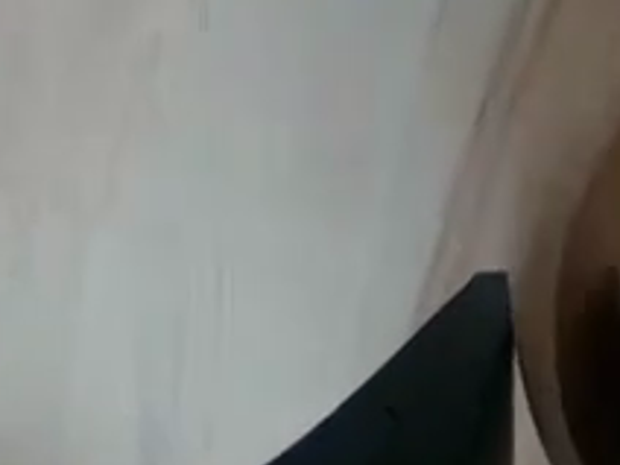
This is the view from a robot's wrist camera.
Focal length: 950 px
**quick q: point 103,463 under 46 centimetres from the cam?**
Yes

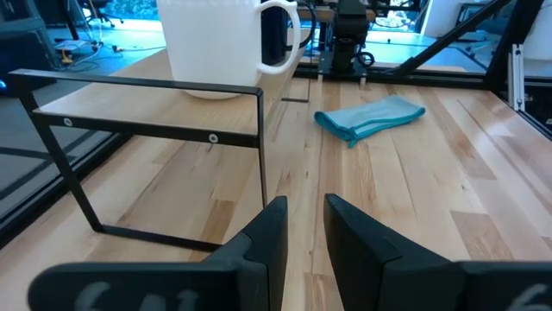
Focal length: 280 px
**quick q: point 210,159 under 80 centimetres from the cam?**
Yes

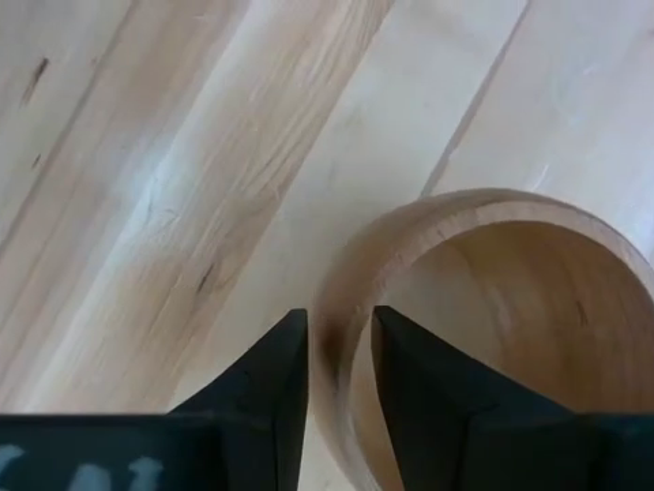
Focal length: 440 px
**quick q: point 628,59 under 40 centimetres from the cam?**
Yes

